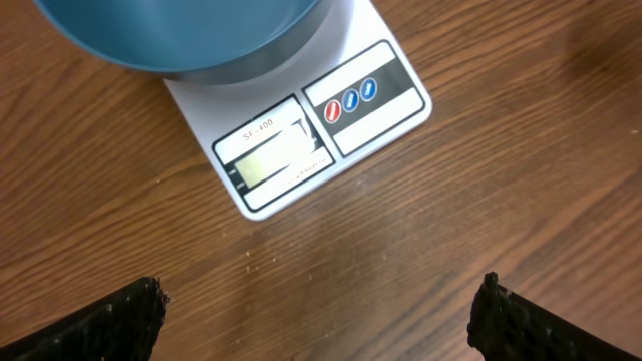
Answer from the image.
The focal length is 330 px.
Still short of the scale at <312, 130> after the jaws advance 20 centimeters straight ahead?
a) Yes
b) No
b) No

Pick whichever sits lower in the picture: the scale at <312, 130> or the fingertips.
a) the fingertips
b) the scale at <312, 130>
a) the fingertips

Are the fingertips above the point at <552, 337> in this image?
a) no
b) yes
b) yes

